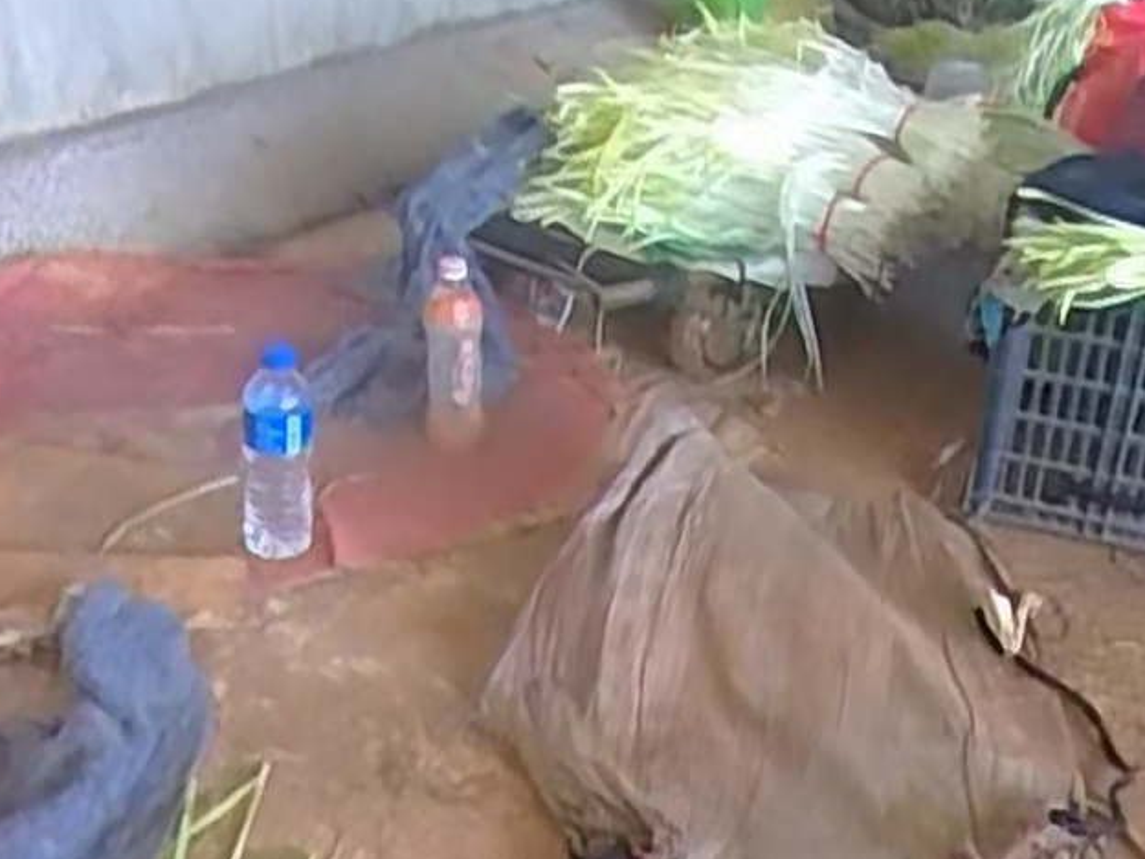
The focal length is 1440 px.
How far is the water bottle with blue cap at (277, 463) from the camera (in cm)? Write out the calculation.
Endpoints: (276, 339), (276, 562)
Actual span ≈ 21.2 cm
Apparent span = 562 - 339 = 223 px
Distance = focal length * actual span / apparent span = 1440 * 21.2 / 223 = 136.9 cm
